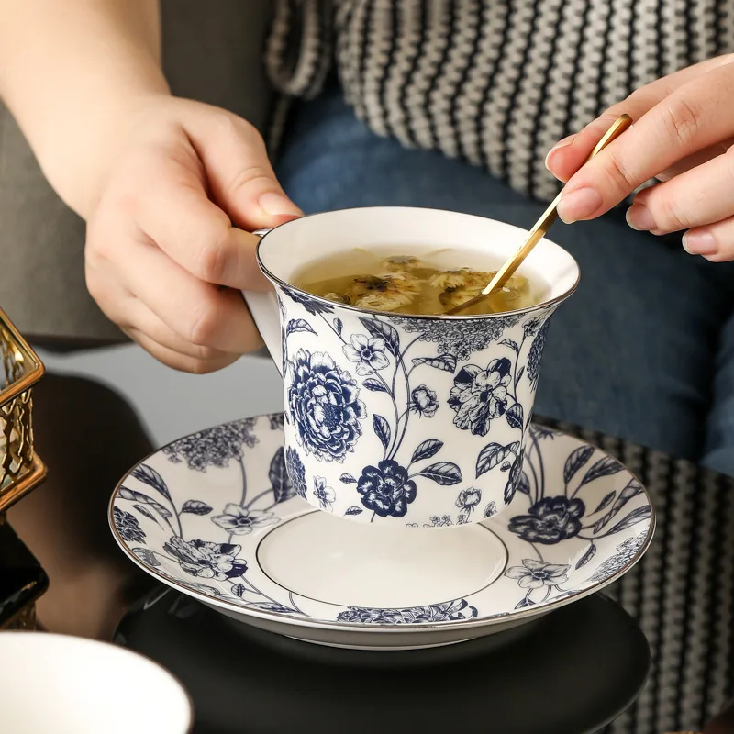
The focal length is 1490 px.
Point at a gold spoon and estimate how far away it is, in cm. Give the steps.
Location: (539, 227)
Edges: (452, 315), (628, 116)
Span in the image = sqrt((628 - 452)^2 + (315 - 116)^2) = 266 px
Real span: about 7.4 cm
Depth = focal length * real span / span in the image = 1490 * 7.4 / 266 = 41.5 cm
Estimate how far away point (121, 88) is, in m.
0.555
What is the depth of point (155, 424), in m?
0.493
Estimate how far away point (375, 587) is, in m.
0.407
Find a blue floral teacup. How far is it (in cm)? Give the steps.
Location: (405, 372)
Edges: (380, 207), (429, 527)
Span in the image = sqrt((429 - 380)^2 + (527 - 207)^2) = 324 px
Real span: about 8.9 cm
Depth = focal length * real span / span in the image = 1490 * 8.9 / 324 = 40.9 cm
